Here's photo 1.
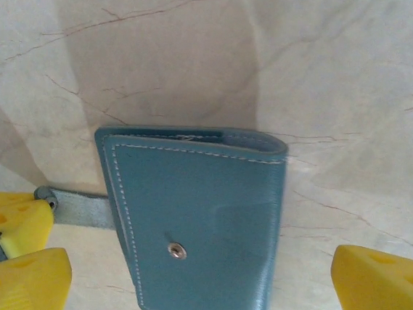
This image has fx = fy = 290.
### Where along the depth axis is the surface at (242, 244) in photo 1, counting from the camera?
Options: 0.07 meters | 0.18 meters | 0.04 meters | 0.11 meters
0.11 meters

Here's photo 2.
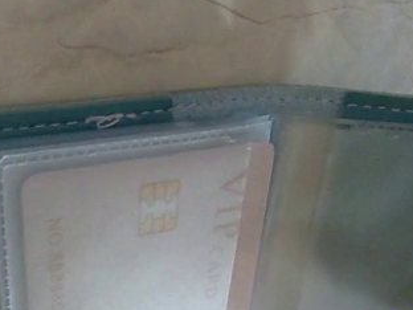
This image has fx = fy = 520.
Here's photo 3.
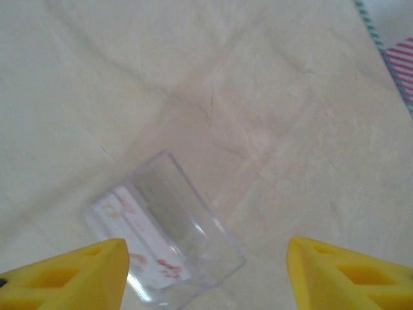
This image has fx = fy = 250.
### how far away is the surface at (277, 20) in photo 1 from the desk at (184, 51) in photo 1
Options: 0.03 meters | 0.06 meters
0.03 meters

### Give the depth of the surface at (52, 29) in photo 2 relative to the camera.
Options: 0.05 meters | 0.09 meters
0.09 meters

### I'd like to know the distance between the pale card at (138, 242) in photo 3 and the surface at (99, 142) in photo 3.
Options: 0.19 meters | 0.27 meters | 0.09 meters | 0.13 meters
0.09 meters

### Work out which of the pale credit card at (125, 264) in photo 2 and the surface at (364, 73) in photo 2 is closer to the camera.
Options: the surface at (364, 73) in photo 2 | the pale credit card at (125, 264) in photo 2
the pale credit card at (125, 264) in photo 2

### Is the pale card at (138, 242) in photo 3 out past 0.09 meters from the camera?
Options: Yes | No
Yes

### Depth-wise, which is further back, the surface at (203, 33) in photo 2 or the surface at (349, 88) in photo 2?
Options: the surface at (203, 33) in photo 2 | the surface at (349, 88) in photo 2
the surface at (349, 88) in photo 2

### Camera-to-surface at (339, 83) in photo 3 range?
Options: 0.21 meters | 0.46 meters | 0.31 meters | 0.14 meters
0.31 meters

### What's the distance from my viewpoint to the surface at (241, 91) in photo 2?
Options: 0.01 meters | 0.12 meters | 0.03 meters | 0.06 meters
0.12 meters

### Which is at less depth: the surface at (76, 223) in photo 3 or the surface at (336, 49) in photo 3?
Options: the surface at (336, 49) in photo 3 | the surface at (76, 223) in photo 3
the surface at (76, 223) in photo 3

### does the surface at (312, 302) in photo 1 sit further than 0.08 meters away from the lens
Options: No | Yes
Yes

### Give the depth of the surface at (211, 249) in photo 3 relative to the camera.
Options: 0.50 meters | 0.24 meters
0.24 meters

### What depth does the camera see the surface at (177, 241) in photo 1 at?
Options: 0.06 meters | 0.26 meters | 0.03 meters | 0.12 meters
0.12 meters

